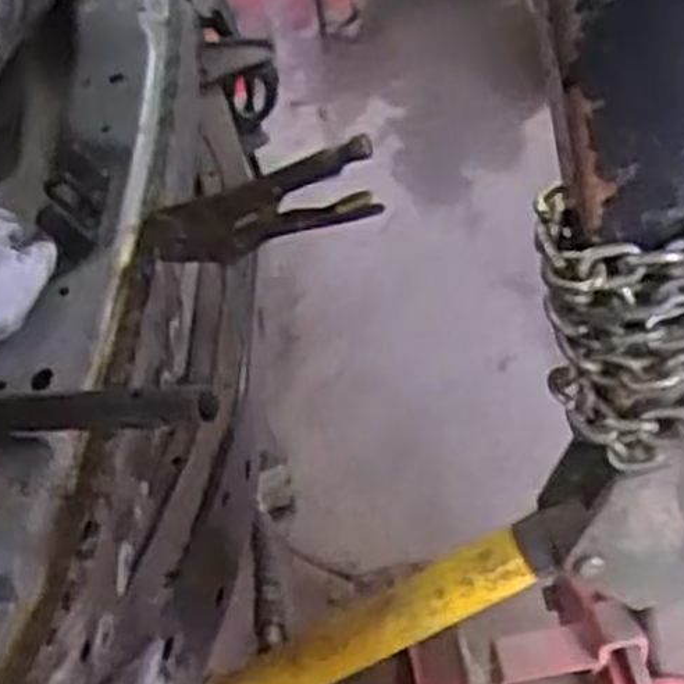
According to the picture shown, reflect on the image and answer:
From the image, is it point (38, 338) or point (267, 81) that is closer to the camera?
point (38, 338)

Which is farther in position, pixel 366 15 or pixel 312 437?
pixel 366 15

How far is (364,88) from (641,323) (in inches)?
63.24

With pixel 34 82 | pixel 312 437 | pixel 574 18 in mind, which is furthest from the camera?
pixel 312 437

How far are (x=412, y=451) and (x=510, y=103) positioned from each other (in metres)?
0.878

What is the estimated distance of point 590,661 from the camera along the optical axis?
42.54 inches

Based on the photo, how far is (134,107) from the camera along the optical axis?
0.966 metres

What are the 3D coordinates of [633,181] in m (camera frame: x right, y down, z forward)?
(0.187, -0.103, 0.708)

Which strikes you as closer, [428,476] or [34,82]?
[34,82]

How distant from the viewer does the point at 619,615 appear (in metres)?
1.076

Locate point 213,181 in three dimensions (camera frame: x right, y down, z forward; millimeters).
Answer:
(-125, -157, 1069)

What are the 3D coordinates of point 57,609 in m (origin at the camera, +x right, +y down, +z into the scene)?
(-0.164, 0.154, 0.631)

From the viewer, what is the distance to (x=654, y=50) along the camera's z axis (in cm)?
65.4

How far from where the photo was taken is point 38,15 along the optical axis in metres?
1.129

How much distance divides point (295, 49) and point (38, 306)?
167.0 centimetres

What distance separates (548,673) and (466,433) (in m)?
0.627

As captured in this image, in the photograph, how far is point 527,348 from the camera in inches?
68.79

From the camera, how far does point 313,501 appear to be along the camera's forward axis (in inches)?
63.29

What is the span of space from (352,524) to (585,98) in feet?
3.506

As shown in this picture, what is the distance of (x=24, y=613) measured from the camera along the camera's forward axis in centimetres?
62.2

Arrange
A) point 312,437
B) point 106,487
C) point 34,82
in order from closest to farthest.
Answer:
point 106,487 → point 34,82 → point 312,437

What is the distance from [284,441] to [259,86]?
1.855ft

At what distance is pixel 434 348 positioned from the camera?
187.3 cm
